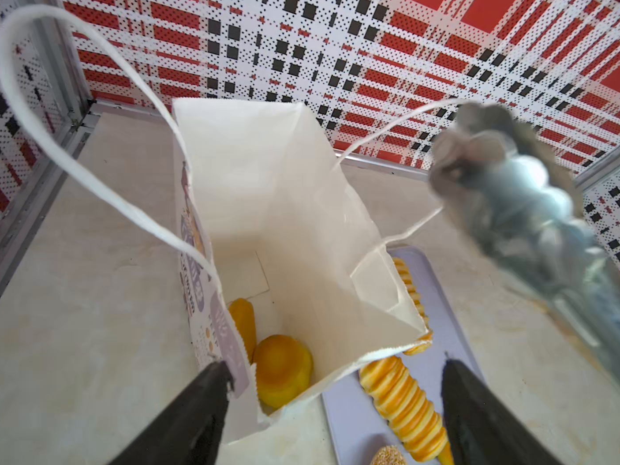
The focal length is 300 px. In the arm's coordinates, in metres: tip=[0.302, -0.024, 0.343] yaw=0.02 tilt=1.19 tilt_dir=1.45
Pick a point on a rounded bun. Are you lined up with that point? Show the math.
Rounded bun: at (282, 370)
Spot straight below the gripper: (234, 449)
Offset right in the image ≈ 0.034 m
Offset up in the image ≈ 0.064 m
Image right, in the arm's axes = (cos(yaw), sin(yaw)) = (cos(0.02), sin(0.02)) = (1.000, 0.020)
Image up, in the arm's axes = (-sin(yaw), cos(yaw)) = (-0.020, 1.000)
Move = offset right × image right + offset up × image up = 0.034 × (1.000, 0.020) + 0.064 × (-0.020, 1.000) = (0.033, 0.065) m
Target = tip + move = (0.302, -0.024) + (0.033, 0.065) = (0.335, 0.041) m
Distance to move = √(0.033² + 0.065²) = 0.073 m
Lined up (within 0.02 m)? 0.073 ≥ 0.02, so no
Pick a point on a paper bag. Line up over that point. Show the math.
Paper bag: at (272, 203)
Spot straight below the gripper: (234, 449)
Offset right in the image ≈ -0.011 m, after correcting for the viewing angle (in raw pixels, the point is right of the landing spot)
Offset up in the image ≈ 0.224 m
Image right, in the arm's axes = (cos(yaw), sin(yaw)) = (cos(0.02), sin(0.02)) = (1.000, 0.020)
Image up, in the arm's axes = (-sin(yaw), cos(yaw)) = (-0.020, 1.000)
Move = offset right × image right + offset up × image up = -0.011 × (1.000, 0.020) + 0.224 × (-0.020, 1.000) = (-0.015, 0.224) m
Target = tip + move = (0.302, -0.024) + (-0.015, 0.224) = (0.287, 0.200) m
Distance to move = √((-0.015)² + 0.224²) = 0.225 m
Lined up already (within 0.02 m)? 0.225 ≥ 0.02, so no
